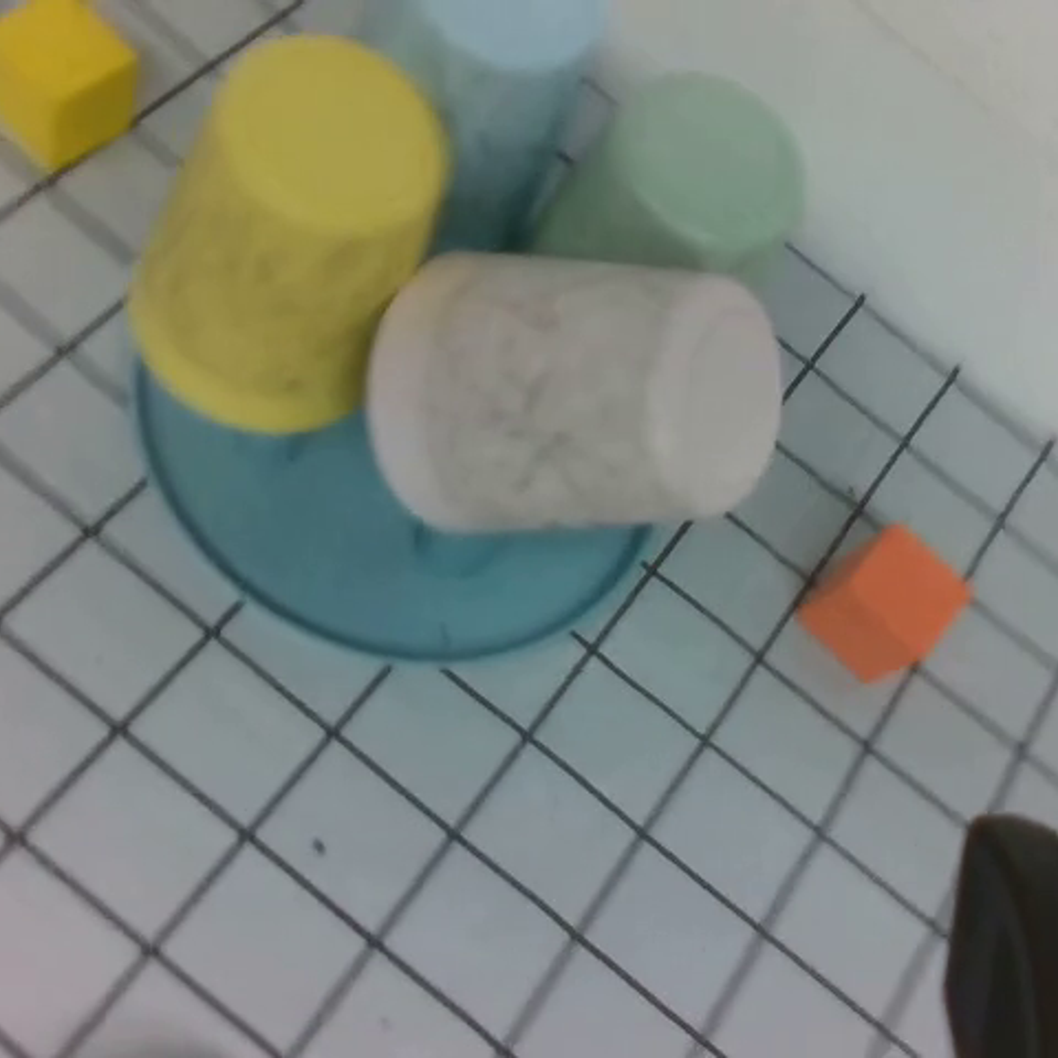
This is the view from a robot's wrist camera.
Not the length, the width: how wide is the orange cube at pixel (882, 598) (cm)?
Around 5.2 centimeters, I'd say.
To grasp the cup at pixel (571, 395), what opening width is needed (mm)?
68 millimeters
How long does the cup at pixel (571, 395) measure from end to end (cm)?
I'd say 10.8 centimeters.
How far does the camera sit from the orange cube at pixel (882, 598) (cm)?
It's roughly 46.5 centimeters from the lens.
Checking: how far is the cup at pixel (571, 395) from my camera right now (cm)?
32.2 centimeters from the camera.
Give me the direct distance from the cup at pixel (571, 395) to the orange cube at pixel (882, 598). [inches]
Best guess: 7.5 inches.
